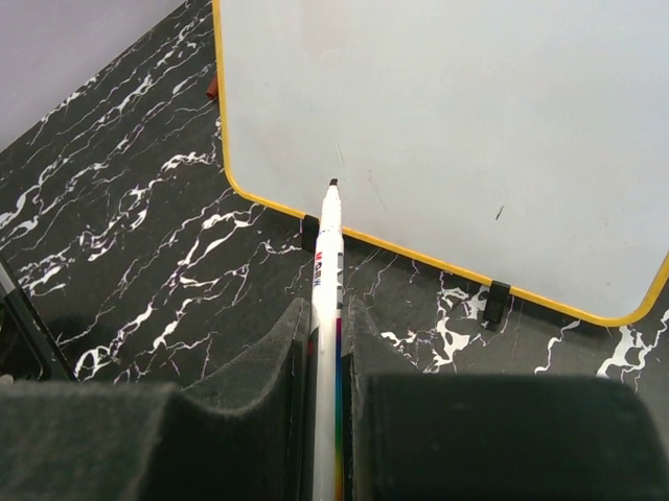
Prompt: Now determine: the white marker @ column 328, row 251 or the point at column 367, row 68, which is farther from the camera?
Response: the point at column 367, row 68

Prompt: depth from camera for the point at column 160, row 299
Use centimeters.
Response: ~42.7 cm

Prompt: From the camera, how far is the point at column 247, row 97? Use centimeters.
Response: ~37.6 cm

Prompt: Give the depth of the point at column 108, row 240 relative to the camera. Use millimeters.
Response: ~482 mm

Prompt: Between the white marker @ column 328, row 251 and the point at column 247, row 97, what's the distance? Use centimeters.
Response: ~26.2 cm

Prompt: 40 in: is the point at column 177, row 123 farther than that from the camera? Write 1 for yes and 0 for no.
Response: 0

